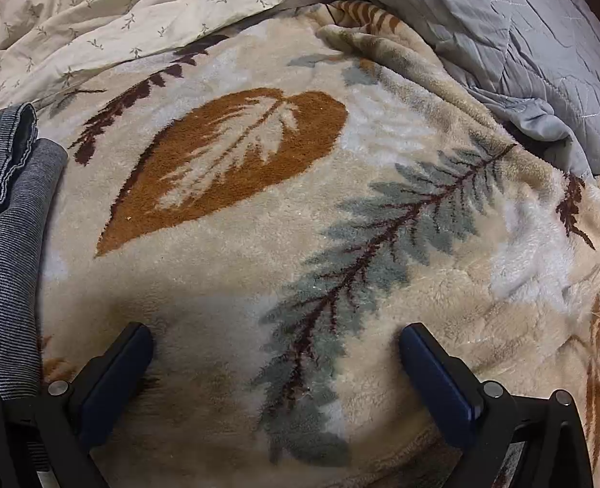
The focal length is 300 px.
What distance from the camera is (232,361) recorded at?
0.330ft

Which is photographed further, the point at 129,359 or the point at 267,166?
the point at 267,166

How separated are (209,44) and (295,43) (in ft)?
0.308

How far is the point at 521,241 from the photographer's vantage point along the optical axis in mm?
134

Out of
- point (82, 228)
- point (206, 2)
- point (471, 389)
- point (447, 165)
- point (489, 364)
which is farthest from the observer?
point (206, 2)

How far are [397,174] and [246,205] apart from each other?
88mm

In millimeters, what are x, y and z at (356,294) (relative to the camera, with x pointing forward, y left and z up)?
(118, -23, -20)

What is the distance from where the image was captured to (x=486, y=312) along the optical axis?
110 mm

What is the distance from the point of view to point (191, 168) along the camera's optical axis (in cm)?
15.5

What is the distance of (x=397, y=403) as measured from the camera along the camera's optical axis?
0.093 metres

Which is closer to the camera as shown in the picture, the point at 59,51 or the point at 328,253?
the point at 328,253

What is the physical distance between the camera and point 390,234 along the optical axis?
0.138 metres

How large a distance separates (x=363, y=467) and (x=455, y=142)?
0.206 metres

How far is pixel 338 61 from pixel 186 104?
6.35 inches

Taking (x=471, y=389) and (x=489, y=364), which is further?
(x=489, y=364)

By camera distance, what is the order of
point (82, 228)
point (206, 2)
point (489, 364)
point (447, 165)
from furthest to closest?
point (206, 2)
point (447, 165)
point (82, 228)
point (489, 364)

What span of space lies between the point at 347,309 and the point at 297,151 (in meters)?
0.099

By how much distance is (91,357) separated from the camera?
0.093 metres

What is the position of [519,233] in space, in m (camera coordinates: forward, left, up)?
(0.139, -0.130, 0.006)

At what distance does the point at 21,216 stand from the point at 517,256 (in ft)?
0.833

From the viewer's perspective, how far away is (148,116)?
0.585 ft

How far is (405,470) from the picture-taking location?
0.250 feet

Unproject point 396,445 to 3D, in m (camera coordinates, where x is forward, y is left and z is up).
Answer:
(0.082, -0.035, -0.070)
